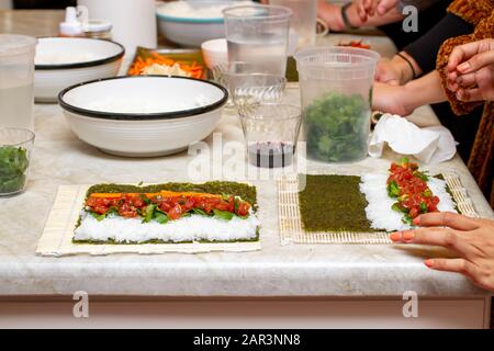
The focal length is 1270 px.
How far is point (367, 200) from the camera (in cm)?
157.4
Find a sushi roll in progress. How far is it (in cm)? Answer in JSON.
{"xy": [166, 218], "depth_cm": 148.8}
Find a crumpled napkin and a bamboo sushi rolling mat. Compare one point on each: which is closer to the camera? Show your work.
Crumpled napkin: pixel (412, 139), depth ≈ 172.9 cm
Bamboo sushi rolling mat: pixel (69, 218), depth ≈ 153.2 cm
Comparison: 153.2 < 172.9
Closer: bamboo sushi rolling mat
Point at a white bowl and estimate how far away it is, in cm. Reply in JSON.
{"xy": [144, 113], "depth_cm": 170.7}
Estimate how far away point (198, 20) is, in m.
2.298
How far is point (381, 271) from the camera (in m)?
1.434
